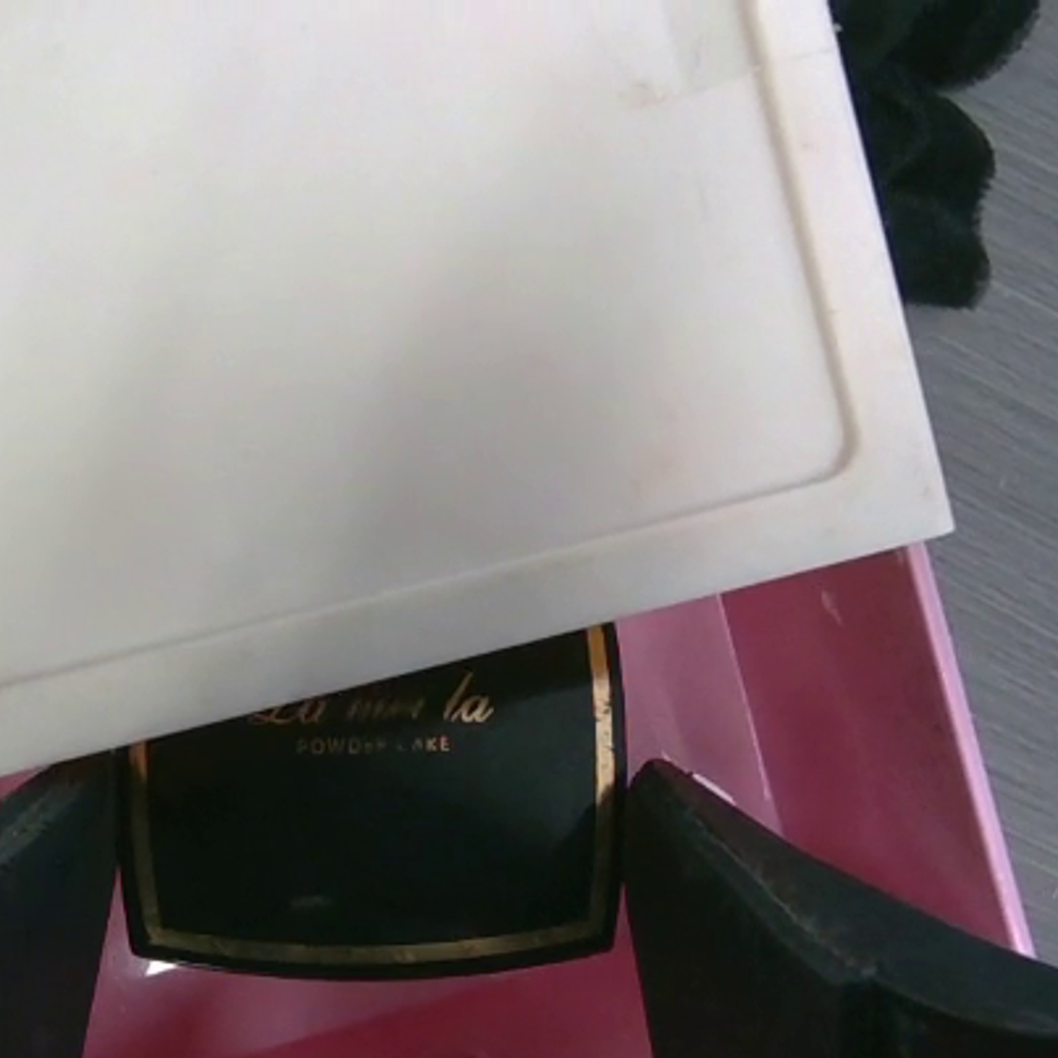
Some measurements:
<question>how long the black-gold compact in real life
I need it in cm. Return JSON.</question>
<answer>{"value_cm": 6.0}</answer>
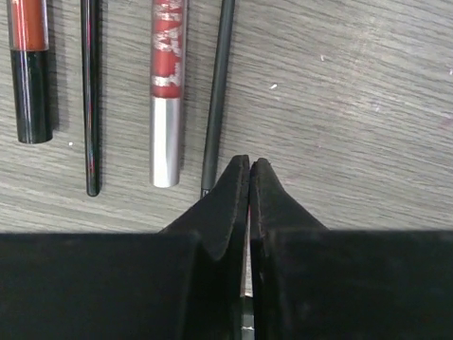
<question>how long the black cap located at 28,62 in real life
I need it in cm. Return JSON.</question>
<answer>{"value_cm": 3.9}</answer>
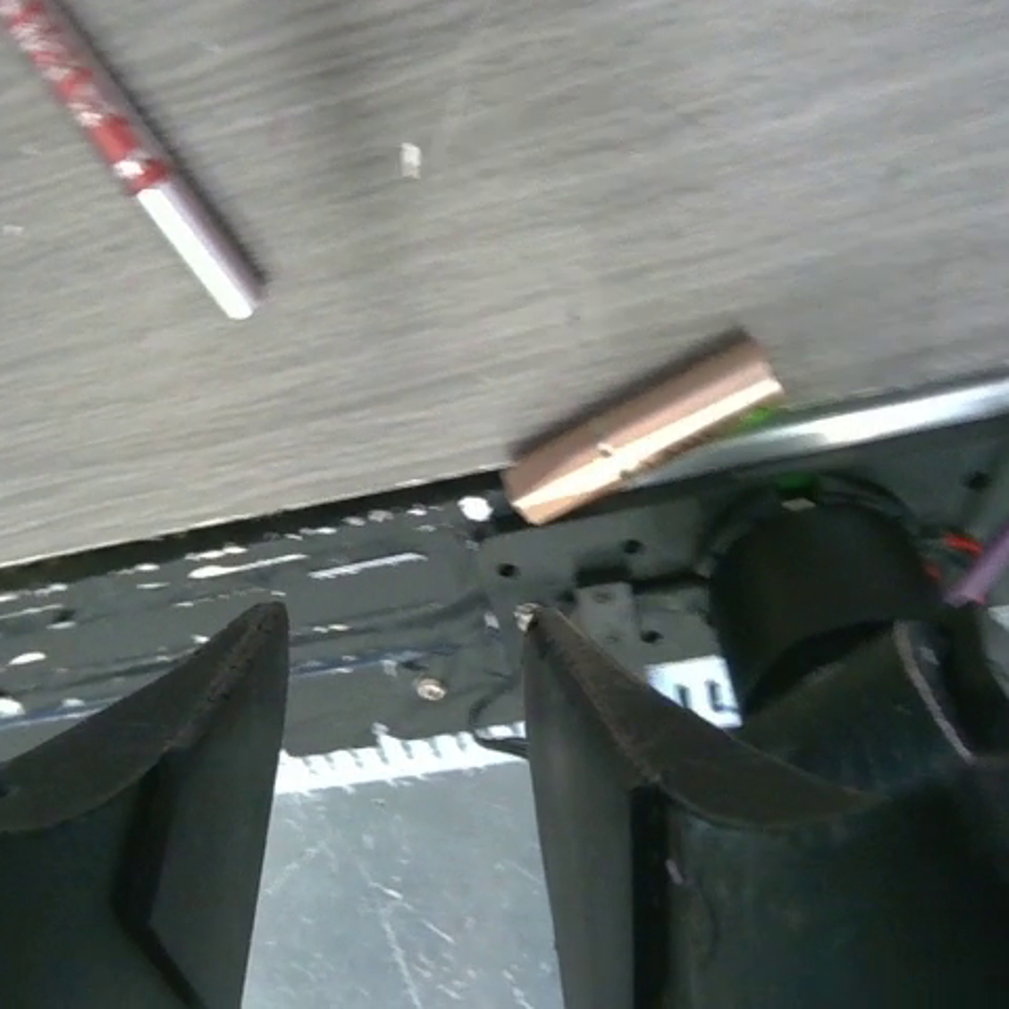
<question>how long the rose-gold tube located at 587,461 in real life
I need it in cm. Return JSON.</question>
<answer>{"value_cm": 8.3}</answer>
